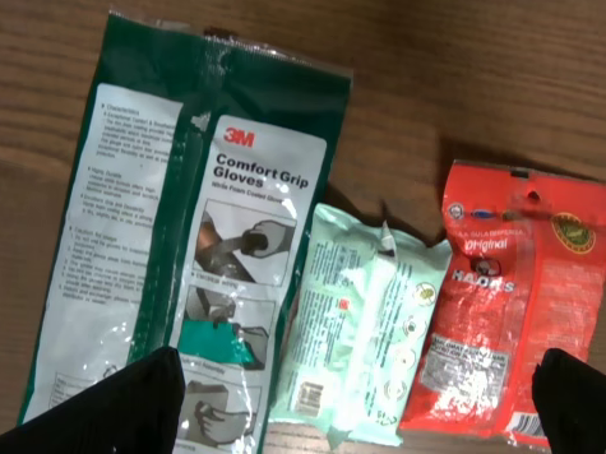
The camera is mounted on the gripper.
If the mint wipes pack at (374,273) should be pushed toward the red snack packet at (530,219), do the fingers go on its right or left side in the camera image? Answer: left
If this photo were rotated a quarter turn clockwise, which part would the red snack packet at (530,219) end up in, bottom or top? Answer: bottom
